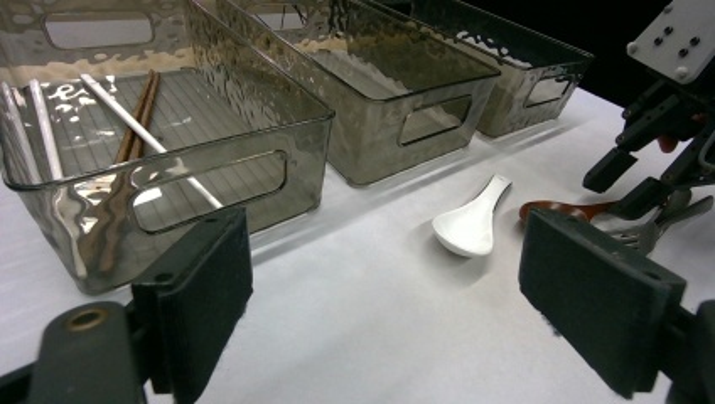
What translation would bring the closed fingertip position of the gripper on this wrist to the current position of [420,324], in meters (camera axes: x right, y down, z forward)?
(0.026, 0.062, 0.094)

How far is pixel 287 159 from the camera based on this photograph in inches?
8.47

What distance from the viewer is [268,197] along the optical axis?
0.23 metres

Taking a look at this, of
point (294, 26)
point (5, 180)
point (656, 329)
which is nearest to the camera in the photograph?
point (656, 329)

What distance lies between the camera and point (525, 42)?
45.9cm

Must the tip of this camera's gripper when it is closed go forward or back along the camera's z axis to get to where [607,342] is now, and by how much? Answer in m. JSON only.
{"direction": "back", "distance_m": 0.044}

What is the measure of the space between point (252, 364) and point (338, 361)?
0.04 m

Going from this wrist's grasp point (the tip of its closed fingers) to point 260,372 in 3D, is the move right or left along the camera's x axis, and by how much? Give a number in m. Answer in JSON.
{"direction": "left", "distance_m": 0.056}

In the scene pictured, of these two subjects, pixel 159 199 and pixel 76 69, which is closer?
pixel 159 199

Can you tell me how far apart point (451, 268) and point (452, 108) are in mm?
169

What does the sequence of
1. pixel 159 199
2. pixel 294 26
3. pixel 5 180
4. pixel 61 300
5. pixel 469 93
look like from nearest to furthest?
pixel 5 180
pixel 61 300
pixel 159 199
pixel 469 93
pixel 294 26

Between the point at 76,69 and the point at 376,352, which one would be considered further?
the point at 76,69

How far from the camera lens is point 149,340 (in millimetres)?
64

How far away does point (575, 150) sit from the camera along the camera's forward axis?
39.6cm

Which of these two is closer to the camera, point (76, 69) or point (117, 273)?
point (117, 273)

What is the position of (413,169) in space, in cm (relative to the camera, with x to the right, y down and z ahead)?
(5.0, -2.9, 32.3)

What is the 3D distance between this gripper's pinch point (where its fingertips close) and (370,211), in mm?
160

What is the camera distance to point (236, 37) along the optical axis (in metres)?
0.29

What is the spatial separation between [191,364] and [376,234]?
0.19 metres

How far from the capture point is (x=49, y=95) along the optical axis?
0.32 m

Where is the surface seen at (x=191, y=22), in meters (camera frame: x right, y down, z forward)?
(-0.165, -0.179, 0.360)

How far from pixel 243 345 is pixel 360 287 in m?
0.07

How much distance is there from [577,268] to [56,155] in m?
0.32

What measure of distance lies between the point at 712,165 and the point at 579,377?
17.0cm

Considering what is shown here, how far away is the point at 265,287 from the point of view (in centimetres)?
21.0

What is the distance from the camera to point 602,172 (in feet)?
1.01

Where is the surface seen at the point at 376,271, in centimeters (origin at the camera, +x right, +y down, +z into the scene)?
(1.2, 4.4, 23.1)
